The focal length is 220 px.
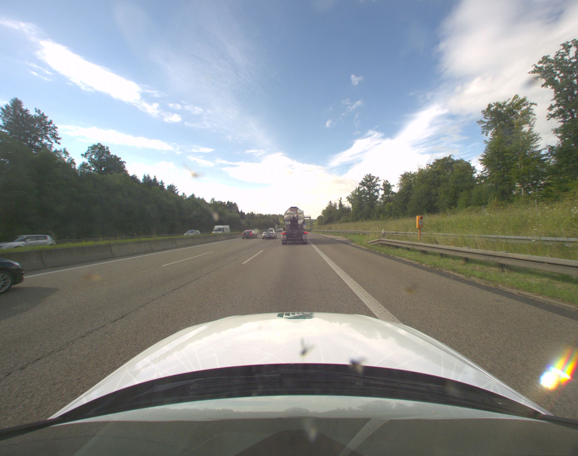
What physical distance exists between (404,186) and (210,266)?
7848 cm

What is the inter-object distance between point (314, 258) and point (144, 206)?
158ft

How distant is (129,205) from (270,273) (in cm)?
4713

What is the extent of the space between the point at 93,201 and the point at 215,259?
36.7m

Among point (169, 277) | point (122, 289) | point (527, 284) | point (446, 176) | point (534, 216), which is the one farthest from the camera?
point (446, 176)

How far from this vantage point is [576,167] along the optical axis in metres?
33.6

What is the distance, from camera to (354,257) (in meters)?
11.1

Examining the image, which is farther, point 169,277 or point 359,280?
point 169,277

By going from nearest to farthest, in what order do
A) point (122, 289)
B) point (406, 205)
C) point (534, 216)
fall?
point (122, 289) < point (534, 216) < point (406, 205)

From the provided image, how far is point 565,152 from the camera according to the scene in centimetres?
3410

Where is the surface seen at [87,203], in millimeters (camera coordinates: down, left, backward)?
(-3929, 32846, -37081)

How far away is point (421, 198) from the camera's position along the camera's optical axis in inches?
2380

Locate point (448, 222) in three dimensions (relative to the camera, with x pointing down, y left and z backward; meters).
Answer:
(-0.47, -13.63, -18.90)

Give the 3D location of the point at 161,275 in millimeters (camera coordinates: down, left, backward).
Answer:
(1619, 4368, -7795)

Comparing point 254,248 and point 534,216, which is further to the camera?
point 254,248

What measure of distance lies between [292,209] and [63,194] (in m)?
32.0

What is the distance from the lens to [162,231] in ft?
181

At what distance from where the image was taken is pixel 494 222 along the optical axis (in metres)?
13.7

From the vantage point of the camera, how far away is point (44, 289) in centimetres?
620

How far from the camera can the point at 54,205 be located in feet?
94.0

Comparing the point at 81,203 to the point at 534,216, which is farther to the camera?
the point at 81,203

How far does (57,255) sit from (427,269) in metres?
15.7

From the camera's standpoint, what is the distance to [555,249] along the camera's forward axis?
710 cm
